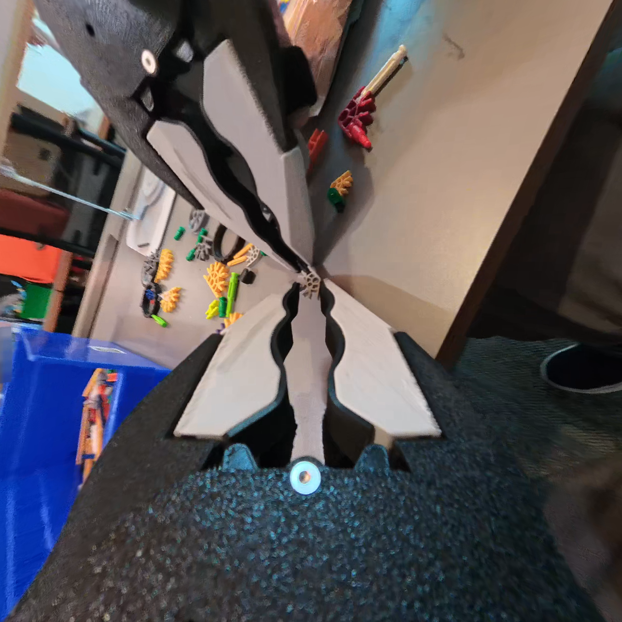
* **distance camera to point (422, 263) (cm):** 12.1
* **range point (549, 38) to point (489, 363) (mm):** 783
